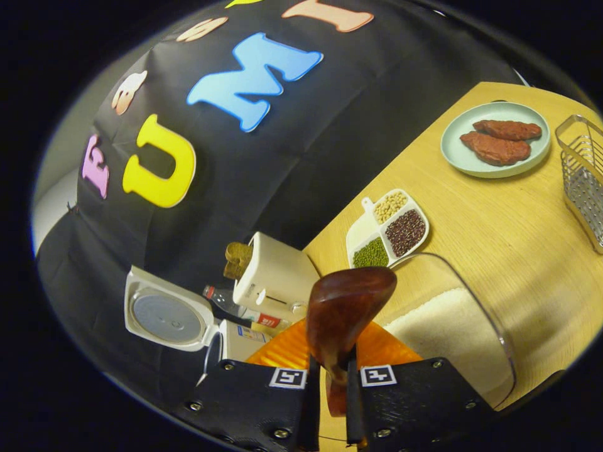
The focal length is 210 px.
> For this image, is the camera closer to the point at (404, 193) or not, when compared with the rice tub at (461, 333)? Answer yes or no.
No
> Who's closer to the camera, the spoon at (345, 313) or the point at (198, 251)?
Pretty sure it's the spoon at (345, 313).
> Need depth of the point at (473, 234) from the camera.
Estimated at 18.6 centimeters.
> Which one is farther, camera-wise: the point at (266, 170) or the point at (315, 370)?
The point at (266, 170) is more distant.
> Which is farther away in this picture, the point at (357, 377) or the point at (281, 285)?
The point at (281, 285) lies farther out.
